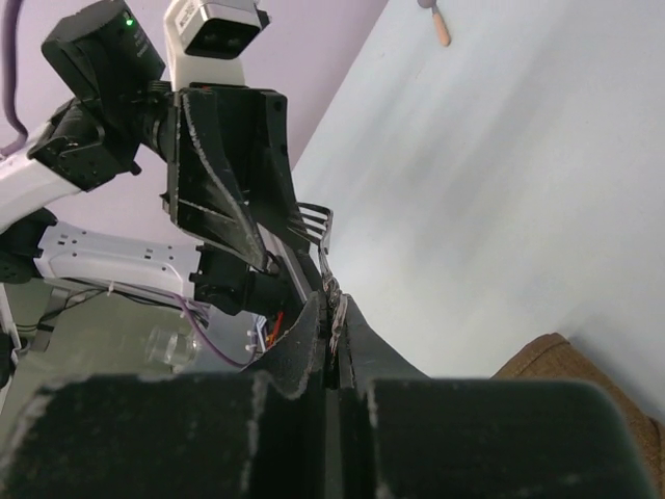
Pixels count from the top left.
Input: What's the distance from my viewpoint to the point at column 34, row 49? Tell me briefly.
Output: Roughly 0.641m.
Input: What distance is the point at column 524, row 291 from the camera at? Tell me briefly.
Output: 0.320m, roughly.
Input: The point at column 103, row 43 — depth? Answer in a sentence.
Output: I'd say 0.285m.
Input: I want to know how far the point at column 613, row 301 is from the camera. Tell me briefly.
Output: Depth: 0.264m.
